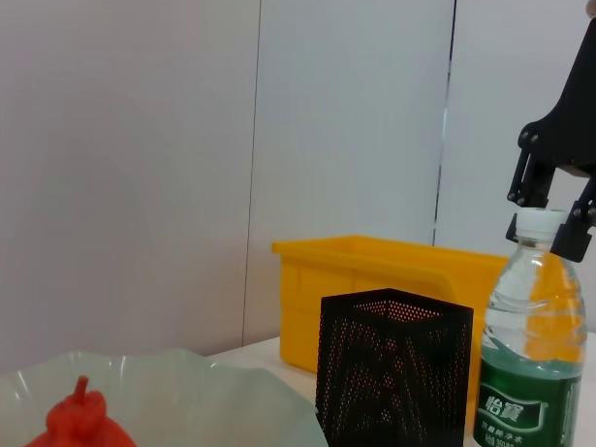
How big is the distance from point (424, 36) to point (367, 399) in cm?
62.1

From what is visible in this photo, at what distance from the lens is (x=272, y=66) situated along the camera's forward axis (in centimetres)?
62.7

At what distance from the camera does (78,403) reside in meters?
0.285

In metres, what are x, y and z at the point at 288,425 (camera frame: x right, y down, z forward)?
(-0.006, 0.118, 0.348)

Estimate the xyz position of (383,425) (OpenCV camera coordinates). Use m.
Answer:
(0.050, 0.119, 0.349)

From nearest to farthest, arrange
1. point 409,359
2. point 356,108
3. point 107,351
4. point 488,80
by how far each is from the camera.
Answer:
point 409,359
point 107,351
point 356,108
point 488,80

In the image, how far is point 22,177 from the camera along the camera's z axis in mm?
441

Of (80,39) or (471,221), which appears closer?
(80,39)

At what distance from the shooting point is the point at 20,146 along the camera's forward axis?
438 millimetres

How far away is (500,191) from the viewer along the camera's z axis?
33.60 inches

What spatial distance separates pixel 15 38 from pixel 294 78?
30.3cm

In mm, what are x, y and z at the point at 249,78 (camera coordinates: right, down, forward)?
(-49, -149, 603)

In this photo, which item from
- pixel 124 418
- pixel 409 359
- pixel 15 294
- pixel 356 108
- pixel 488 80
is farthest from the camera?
pixel 488 80

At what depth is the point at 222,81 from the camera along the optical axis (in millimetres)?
577

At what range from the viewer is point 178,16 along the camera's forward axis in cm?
53.1

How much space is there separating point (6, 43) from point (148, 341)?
0.912ft

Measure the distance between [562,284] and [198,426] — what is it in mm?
238

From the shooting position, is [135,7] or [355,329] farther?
[135,7]

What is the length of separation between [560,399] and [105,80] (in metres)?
0.399

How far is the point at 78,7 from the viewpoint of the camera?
1.505 ft

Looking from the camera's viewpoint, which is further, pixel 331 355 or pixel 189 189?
pixel 189 189

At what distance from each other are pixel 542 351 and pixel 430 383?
6.4cm

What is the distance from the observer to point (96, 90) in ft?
1.567
